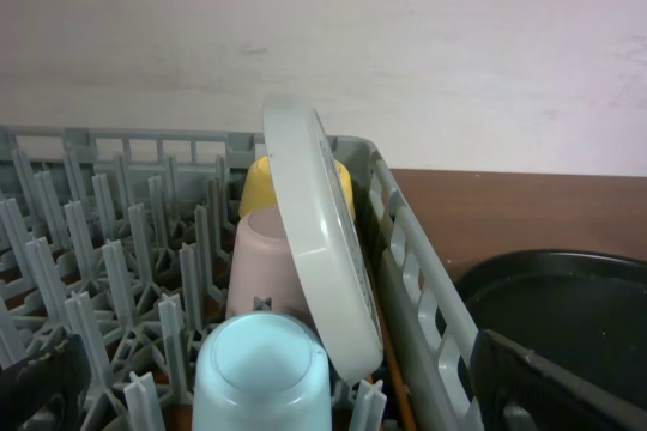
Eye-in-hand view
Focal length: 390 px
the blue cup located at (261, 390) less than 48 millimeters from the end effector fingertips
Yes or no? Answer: No
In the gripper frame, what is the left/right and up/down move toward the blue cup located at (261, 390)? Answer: Left: 7 millimeters and down: 58 millimeters
